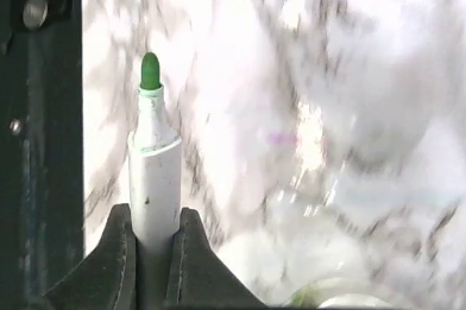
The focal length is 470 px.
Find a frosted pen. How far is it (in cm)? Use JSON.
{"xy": [152, 143], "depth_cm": 11.7}
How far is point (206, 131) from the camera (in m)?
0.31
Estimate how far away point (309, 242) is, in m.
0.26
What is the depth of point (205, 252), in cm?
10.6
